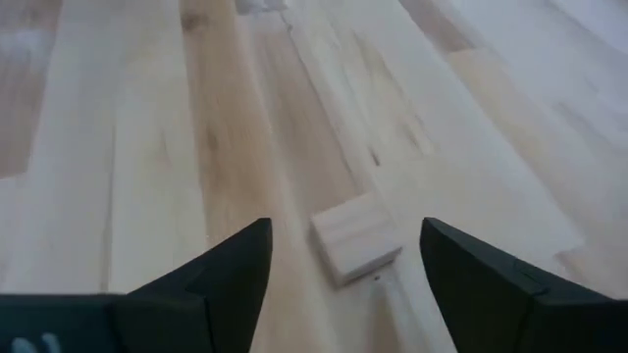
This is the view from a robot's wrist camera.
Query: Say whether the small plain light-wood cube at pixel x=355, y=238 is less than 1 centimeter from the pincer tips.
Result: No
